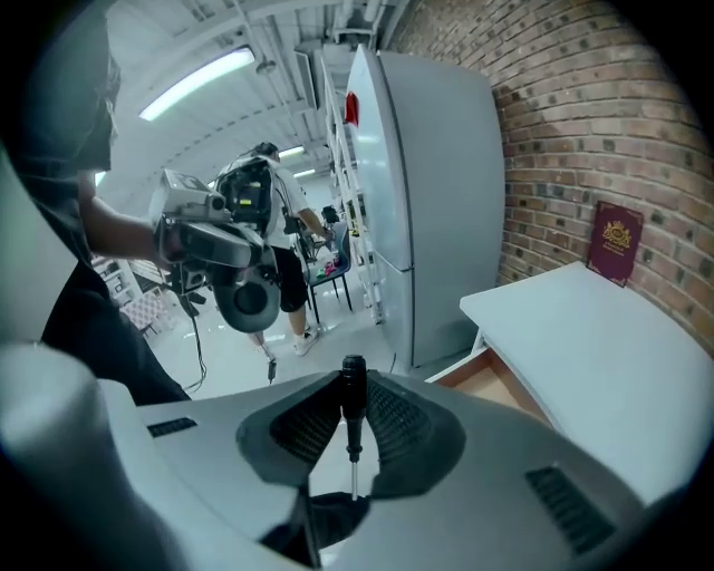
Where in the image can you see the drawer?
491,384
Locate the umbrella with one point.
The camera can't see the umbrella from here.
At which pixel can you see the tall grey fridge, and how far away, in centimetres?
436,189, 49.9 centimetres
Give the pixel coordinates of the black-handled screwdriver.
353,407
